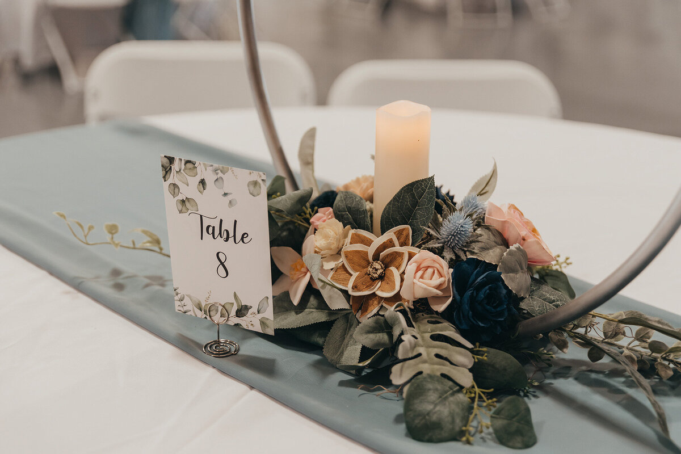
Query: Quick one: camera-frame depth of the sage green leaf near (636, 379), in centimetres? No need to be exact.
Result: ~90 centimetres
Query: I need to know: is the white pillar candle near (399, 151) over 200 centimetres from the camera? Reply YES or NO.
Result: NO
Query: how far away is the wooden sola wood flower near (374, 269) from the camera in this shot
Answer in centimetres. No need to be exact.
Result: ~96 centimetres
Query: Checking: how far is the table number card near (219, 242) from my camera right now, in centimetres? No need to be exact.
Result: ~98 centimetres
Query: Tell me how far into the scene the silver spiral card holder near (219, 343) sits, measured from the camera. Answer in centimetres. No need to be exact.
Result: ~103 centimetres
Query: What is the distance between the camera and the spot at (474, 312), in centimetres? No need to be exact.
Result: ~92 centimetres
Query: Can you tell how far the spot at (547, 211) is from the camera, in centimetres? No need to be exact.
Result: ~146 centimetres
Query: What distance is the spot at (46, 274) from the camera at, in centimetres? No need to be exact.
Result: ~122 centimetres
